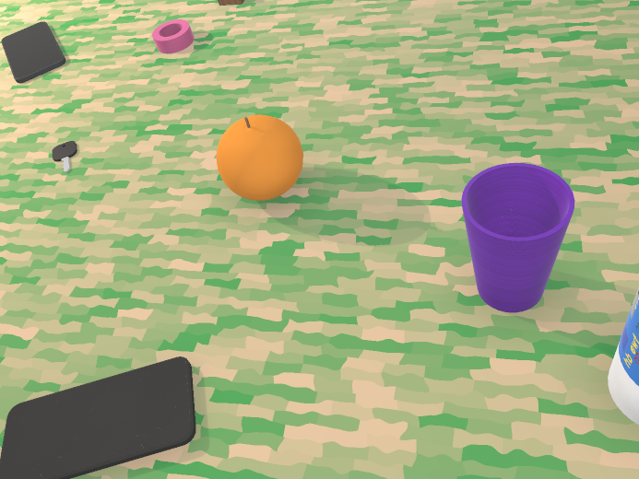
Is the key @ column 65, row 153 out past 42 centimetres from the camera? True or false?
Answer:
true
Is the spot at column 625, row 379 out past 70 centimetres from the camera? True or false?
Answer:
false
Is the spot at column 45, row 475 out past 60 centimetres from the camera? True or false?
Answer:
false
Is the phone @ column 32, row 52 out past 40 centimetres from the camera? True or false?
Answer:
true
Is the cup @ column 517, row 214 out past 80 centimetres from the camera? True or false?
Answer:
false
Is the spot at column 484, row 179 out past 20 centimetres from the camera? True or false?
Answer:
true
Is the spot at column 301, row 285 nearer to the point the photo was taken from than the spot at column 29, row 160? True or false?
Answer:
true
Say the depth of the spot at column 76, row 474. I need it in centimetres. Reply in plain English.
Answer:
41.3 centimetres from the camera.
